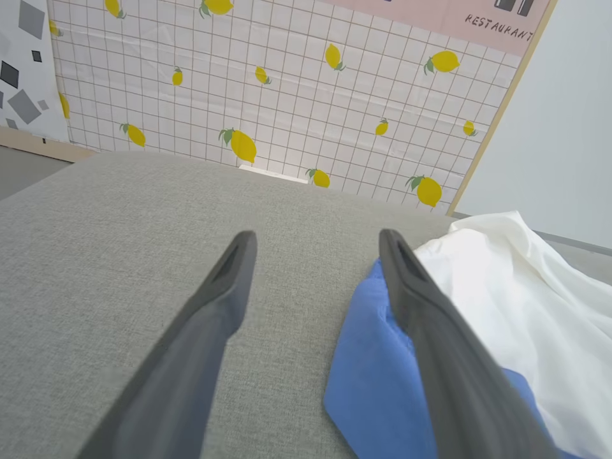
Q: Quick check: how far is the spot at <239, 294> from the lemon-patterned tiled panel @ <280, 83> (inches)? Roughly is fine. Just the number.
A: 34
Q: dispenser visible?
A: no
